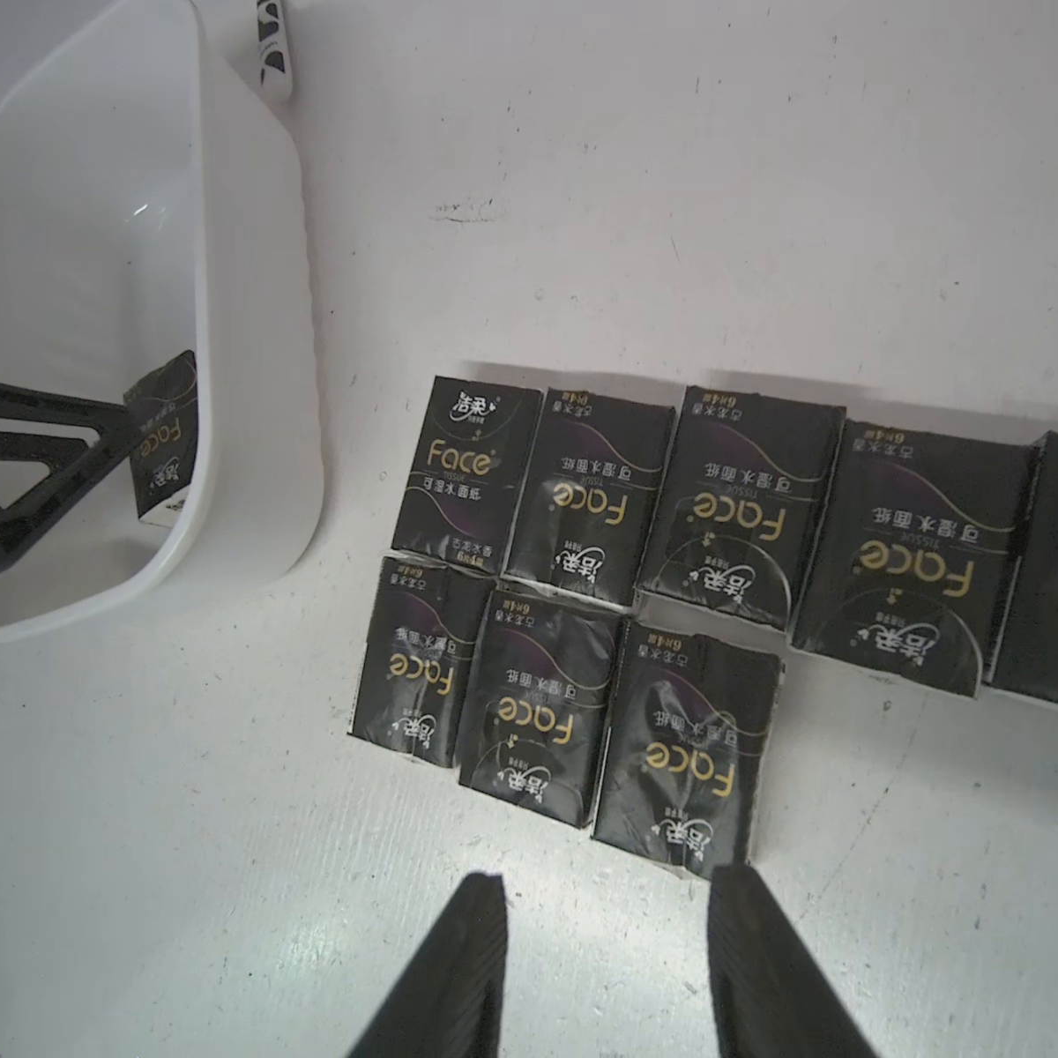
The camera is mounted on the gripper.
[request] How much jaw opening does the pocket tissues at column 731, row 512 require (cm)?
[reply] approx. 4.3cm
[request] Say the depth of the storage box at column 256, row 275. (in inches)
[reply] approx. 9.1in
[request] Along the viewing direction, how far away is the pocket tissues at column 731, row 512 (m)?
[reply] approx. 0.168m
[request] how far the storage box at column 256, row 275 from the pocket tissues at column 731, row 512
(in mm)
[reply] approx. 199mm
